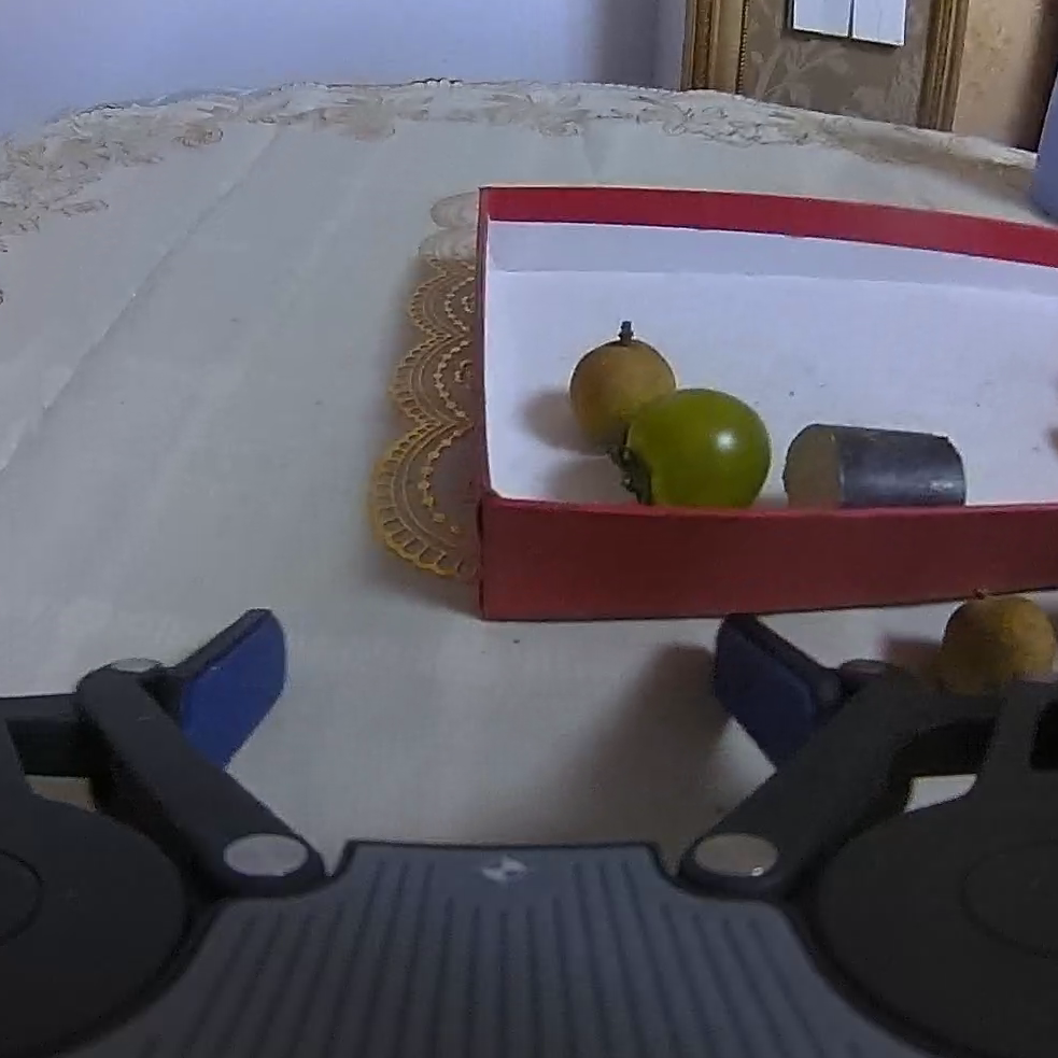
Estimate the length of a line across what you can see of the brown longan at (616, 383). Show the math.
Physical size ≈ 2.9 cm
Opposite edges: (577, 424), (653, 347)
Apparent size = √((653 - 577)² + (424 - 347)²) = 108 px
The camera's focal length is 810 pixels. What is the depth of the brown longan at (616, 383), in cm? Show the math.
Distance = focal length · physical size / apparent size = 810 · 2.9 / 108 = 21.8 cm
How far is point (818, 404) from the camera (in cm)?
24.1
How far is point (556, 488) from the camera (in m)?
0.206
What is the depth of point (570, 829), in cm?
13.0
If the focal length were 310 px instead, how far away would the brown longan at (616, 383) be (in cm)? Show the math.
Distance = focal length · physical size / apparent size = 310 · 2.9 / 108 = 8.3 cm
